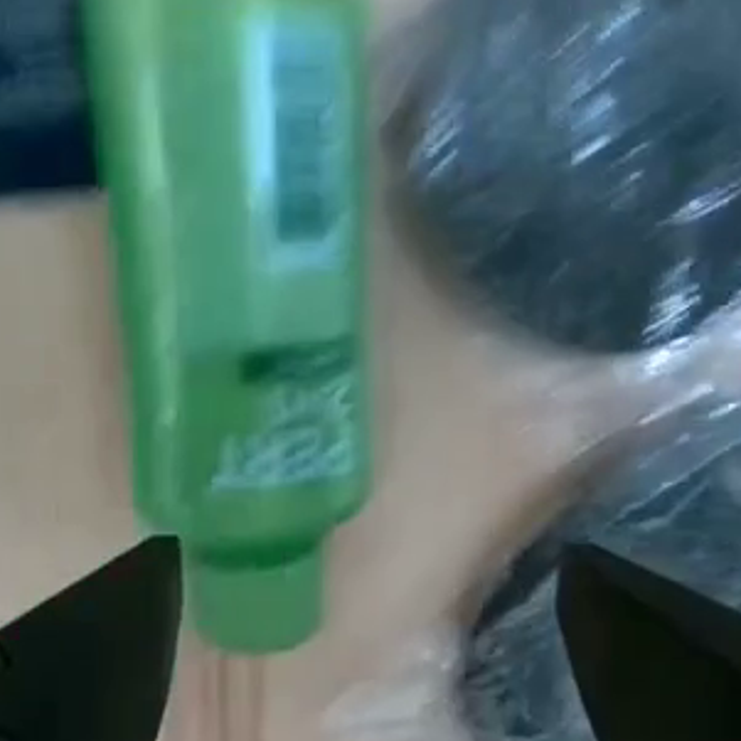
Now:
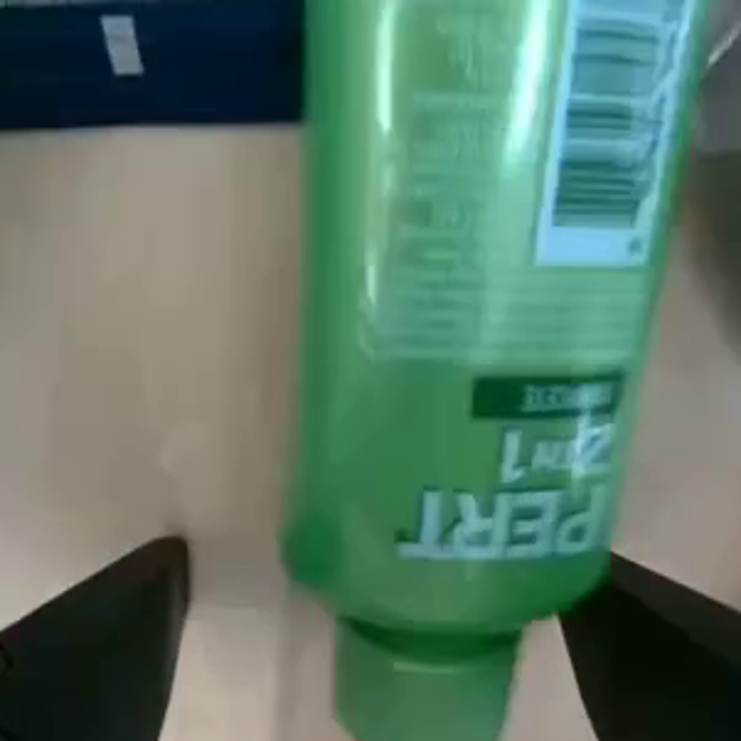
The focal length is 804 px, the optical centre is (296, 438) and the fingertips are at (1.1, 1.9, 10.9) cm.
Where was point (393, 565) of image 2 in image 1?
[209, 497]
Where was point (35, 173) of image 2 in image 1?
out of view
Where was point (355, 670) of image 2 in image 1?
[200, 586]
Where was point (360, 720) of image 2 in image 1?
[212, 624]
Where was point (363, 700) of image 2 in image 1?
[210, 609]
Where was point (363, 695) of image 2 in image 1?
[209, 605]
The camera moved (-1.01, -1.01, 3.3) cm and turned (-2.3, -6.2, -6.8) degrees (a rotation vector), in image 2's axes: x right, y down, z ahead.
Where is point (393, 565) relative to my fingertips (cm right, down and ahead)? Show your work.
Match in image 1: (209, 497)
Lens distortion: small
With the camera's turn undone = (209, 497) rotated by (2.3, 6.2, 6.8) degrees = (292, 459)
Disparity in y = 459 - 565 = -106 px
Pixels from centre = 459 - 438 = 21 px
Depth = (focal length * move down - pixels from centre * move ahead) / disparity = (804 * (-1.01) - 21 * 3.3) / (-106) = (-812.04 - 69.3) / (-106) = -881.34 / (-106) = 8.3 cm
Right of the camera = (x - centre x) * depth / focal length = (393 - 296) * 8.3 / 804 = 1.0 cm
Down from the camera = (y - centre y) * depth / focal length = (565 - 438) * 8.3 / 804 = 1.3 cm
From the fingertips = (right, down, depth) - fingertips = (1.0, 1.3, 8.3) - (1.1, 1.9, 10.9) = (-0.1, -0.6, -2.6) cm
Between the fingers? maybe
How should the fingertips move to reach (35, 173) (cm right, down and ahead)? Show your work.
Match in image 1: out of view, so can't triangulate
Depth ≈ 9.1 cm
Right of the camera = (x - centre x) * depth / focal length = (35 - 296) * 9.1 / 804 = -3.0 cm
Down from the camera = (y - centre y) * depth / focal length = (173 - 438) * 9.1 / 804 = -3.0 cm
From the fingertips = (right, down, depth) - fingertips = (-3.0, -3.0, 9.1) - (1.1, 1.9, 10.9) = (-4.1, -4.9, -1.8) cm
Between the fingers? no
